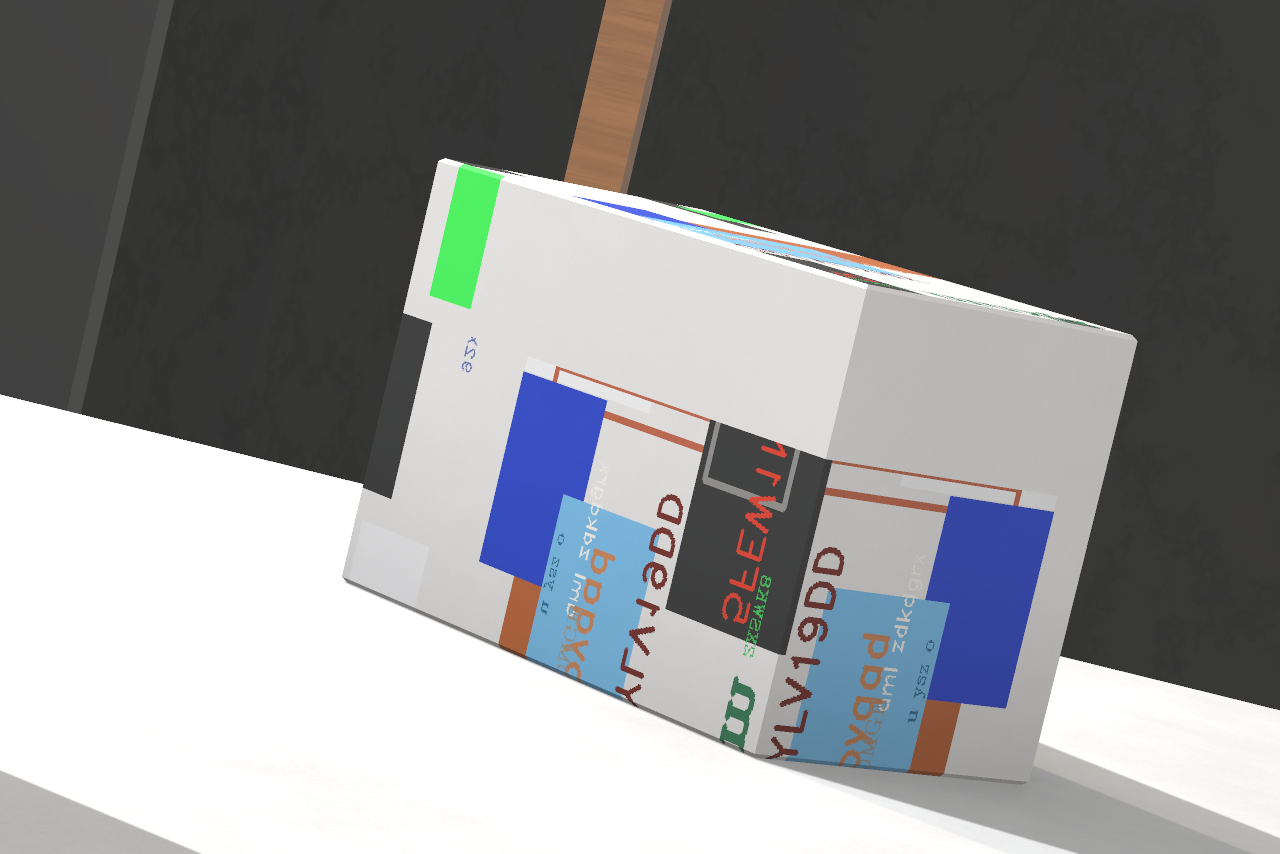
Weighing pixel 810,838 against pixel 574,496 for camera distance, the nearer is pixel 810,838.
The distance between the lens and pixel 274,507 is 93.7 centimetres.
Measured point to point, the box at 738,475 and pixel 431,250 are 9.8 centimetres apart.
